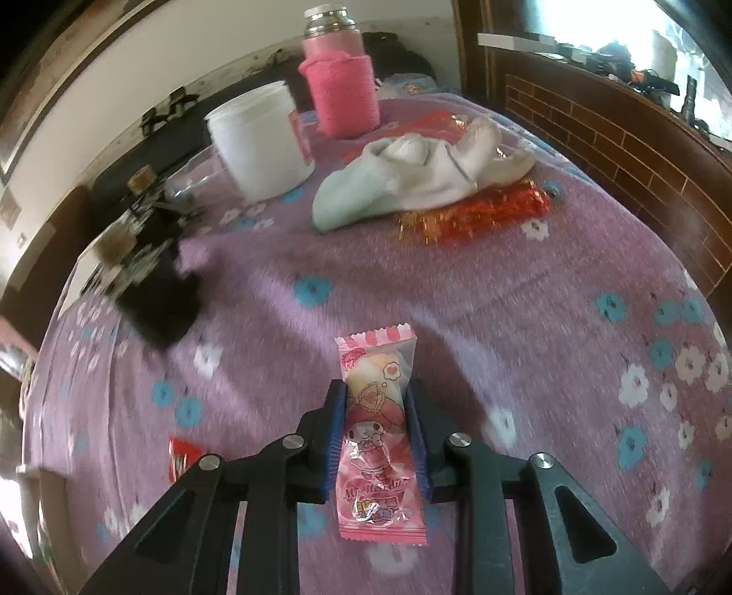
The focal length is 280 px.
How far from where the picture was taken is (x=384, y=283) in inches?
5.99

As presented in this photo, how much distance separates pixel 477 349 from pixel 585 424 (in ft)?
0.229

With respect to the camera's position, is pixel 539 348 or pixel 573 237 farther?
pixel 573 237

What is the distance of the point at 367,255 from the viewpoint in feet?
0.538

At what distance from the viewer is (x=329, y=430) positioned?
84 millimetres

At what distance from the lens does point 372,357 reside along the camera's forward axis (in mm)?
122

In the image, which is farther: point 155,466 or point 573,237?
point 573,237

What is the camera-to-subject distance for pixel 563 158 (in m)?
0.212

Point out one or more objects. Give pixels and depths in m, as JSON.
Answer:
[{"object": "bench", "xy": [503, 311], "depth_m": 0.138}, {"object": "pink snack packet", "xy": [377, 439], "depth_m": 0.103}]

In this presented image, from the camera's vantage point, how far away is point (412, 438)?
3.64 inches

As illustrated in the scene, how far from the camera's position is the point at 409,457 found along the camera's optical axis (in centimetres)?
9.7

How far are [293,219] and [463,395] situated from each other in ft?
0.559

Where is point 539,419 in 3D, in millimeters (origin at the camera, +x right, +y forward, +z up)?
(76, 107, -48)

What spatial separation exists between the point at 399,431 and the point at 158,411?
0.159 metres

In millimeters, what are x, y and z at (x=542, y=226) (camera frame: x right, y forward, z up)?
(114, 159, 60)

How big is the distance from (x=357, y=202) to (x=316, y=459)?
0.144 metres

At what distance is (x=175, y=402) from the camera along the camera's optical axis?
5.60 inches

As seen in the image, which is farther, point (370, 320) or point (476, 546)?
point (370, 320)
